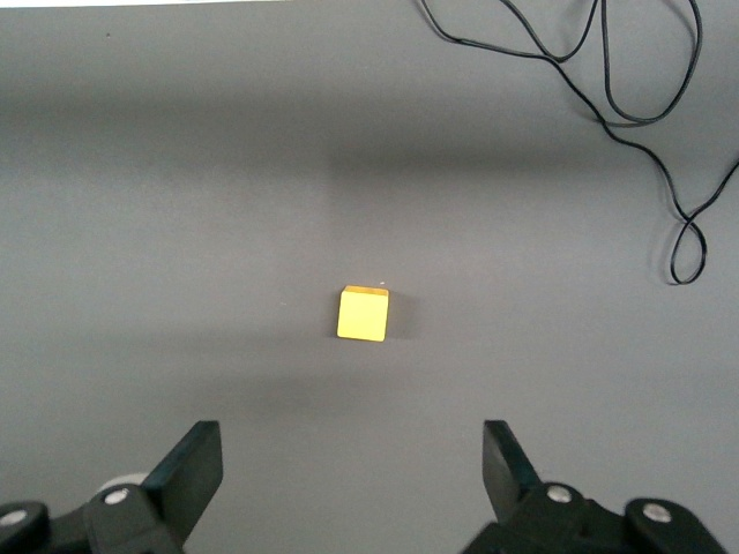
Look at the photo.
the spot at (321, 119) depth from viewpoint = 0.512 meters
nearest to cam (the spot at (491, 530)|the spot at (150, 211)) = the spot at (491, 530)
camera distance difference the spot at (607, 386) vs the spot at (497, 488) = 0.395 meters
viewer distance to the spot at (122, 366) = 0.549 meters
the spot at (74, 187) distance to camera = 0.531 meters
the spot at (122, 366) / the spot at (607, 386) distance = 0.589 meters
